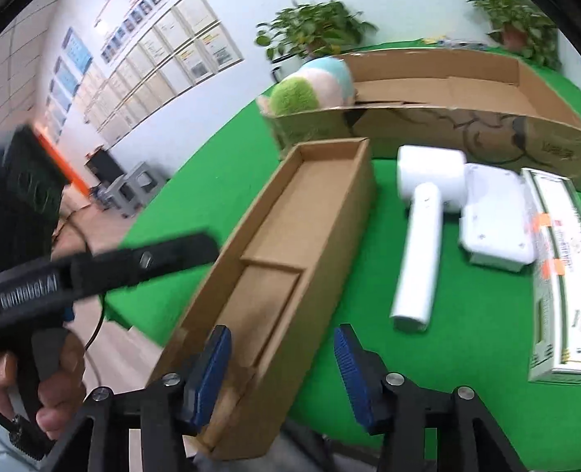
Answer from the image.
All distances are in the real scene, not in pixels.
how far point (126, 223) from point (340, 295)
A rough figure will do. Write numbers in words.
three hundred thirty-two centimetres
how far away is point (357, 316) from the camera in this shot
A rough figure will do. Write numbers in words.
nineteen centimetres
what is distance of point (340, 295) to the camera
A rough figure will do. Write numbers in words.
twenty centimetres
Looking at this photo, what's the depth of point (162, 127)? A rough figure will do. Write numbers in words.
two hundred seventeen centimetres
